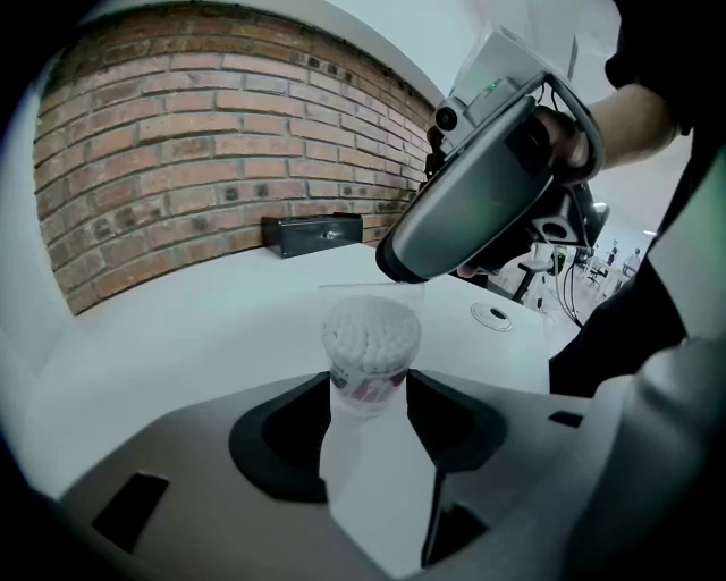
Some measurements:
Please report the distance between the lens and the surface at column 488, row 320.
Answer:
0.214 m
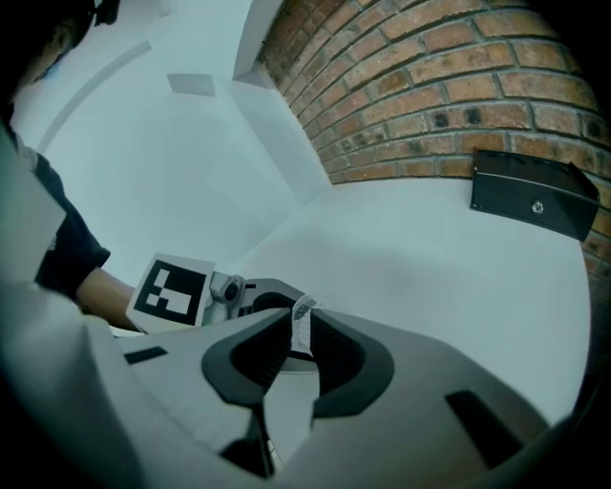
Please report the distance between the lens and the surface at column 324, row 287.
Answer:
0.258 m
